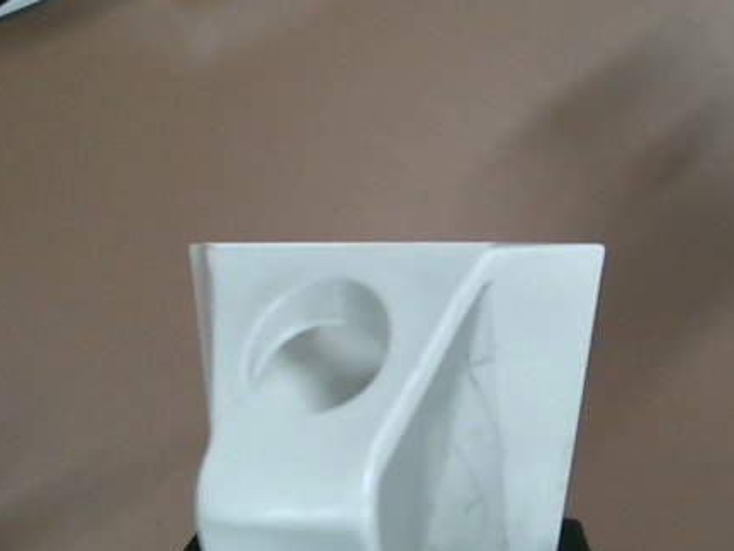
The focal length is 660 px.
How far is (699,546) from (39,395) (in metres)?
0.57

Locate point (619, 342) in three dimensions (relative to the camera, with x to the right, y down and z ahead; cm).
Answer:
(23.9, 6.3, 60.1)

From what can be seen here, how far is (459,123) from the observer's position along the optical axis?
2.069 feet

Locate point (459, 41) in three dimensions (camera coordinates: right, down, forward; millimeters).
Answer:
(92, -228, 655)

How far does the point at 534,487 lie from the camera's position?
5.27 inches

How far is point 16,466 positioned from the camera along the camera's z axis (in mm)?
490

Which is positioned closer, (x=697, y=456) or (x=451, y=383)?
(x=451, y=383)

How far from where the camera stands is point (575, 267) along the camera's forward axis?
0.426 ft

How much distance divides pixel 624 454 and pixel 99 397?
446mm

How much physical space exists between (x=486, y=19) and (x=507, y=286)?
0.61 m

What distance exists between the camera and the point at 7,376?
0.51m

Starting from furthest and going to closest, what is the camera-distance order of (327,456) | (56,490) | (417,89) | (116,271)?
1. (417,89)
2. (116,271)
3. (56,490)
4. (327,456)

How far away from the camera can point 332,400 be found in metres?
0.11

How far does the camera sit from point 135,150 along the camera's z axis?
1.864 ft

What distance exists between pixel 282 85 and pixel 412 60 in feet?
0.42

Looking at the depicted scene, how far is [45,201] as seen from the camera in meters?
0.54

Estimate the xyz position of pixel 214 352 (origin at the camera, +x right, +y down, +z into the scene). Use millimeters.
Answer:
(-25, 13, 114)

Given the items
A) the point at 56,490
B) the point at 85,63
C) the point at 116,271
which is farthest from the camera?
the point at 85,63

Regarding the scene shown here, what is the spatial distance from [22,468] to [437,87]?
1.546 feet

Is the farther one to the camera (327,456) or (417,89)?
(417,89)

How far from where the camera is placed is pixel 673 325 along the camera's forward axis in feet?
2.02

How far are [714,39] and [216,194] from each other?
57.3cm
